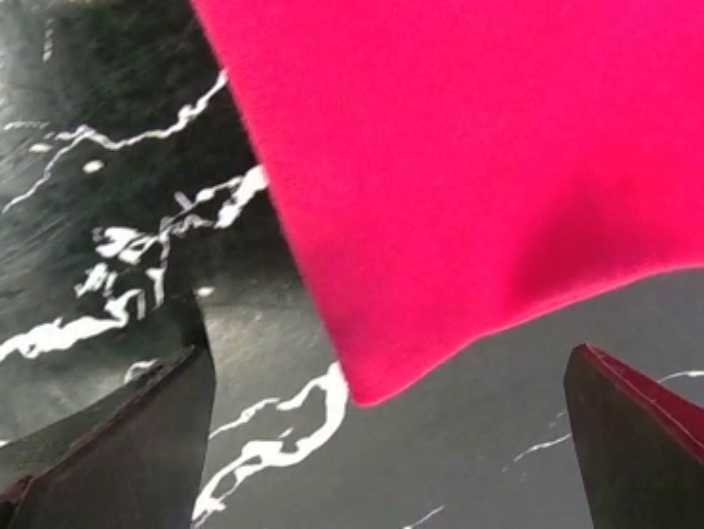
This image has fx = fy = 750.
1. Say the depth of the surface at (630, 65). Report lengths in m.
0.13 m
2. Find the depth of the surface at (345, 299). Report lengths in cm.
14 cm
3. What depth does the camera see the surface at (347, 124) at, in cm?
12 cm
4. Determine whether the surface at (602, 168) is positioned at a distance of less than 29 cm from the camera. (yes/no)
Yes
